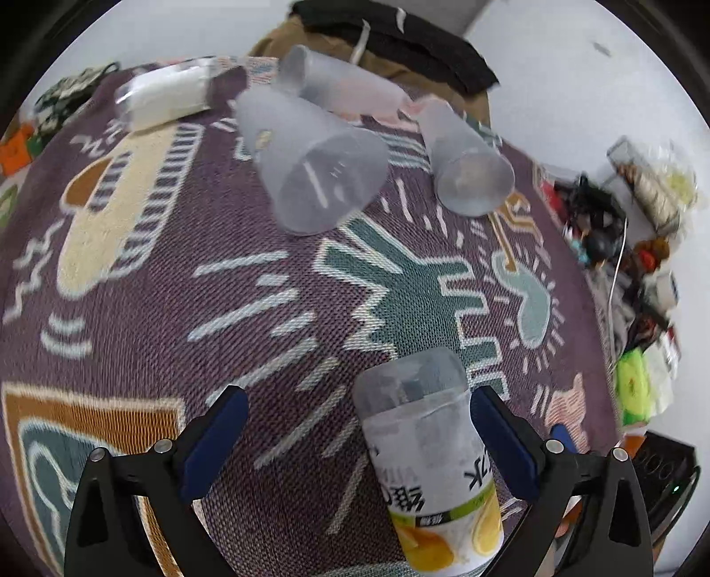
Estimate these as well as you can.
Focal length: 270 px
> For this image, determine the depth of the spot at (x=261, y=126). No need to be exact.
Looks like 15 cm.
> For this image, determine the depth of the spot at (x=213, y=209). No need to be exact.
Looks like 18 cm.
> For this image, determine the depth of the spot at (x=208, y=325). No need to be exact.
Looks like 15 cm.
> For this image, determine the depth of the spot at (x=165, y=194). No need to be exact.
Looks like 17 cm.
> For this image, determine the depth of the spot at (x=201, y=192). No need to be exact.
Looks like 18 cm.
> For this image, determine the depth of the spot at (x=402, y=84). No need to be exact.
Looks like 32 cm.
